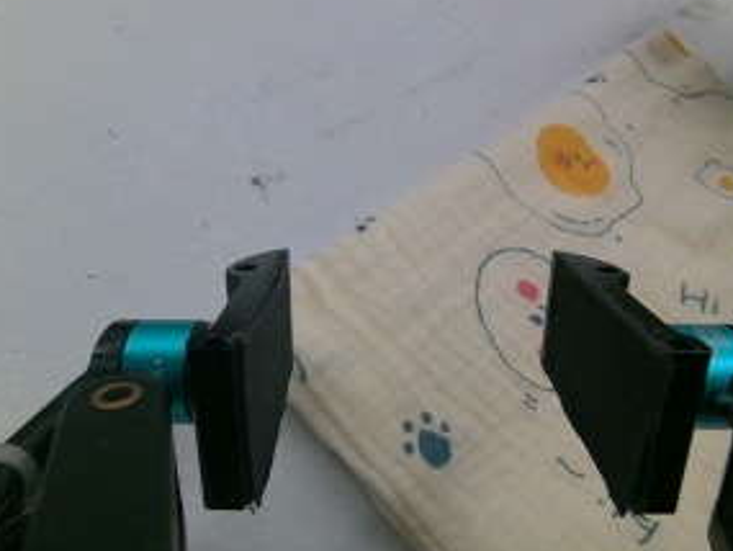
Say which is nearer to the lens: point 613,176 or point 243,287. -> Point 243,287.
What is the depth value of the cloth at pixel 592,202? Round it. -> 9 inches.
How far from the camera would you say point 83,279 is? Round it. -> 7 inches.
Compared with point 312,21, is point 633,305 closer to the camera? (yes/no) -> Yes.
Using depth, how far is the cloth at pixel 592,202 from point 649,19? Round it. -> 8 inches.
